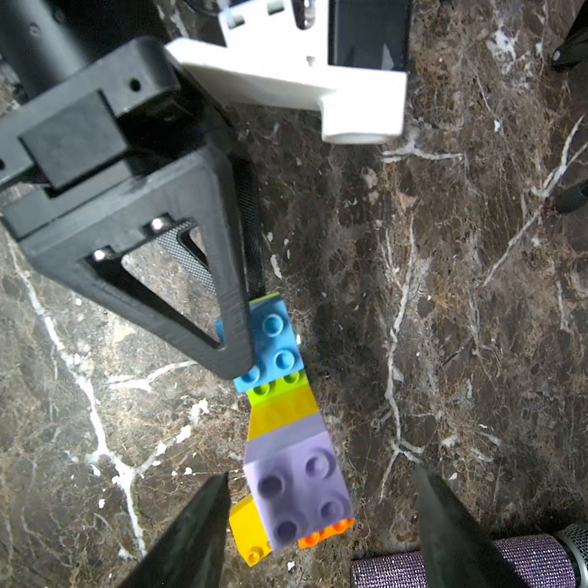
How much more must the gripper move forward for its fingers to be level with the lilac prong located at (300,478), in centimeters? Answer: 1.8 centimeters more.
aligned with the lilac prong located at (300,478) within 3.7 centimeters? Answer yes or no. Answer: Yes.
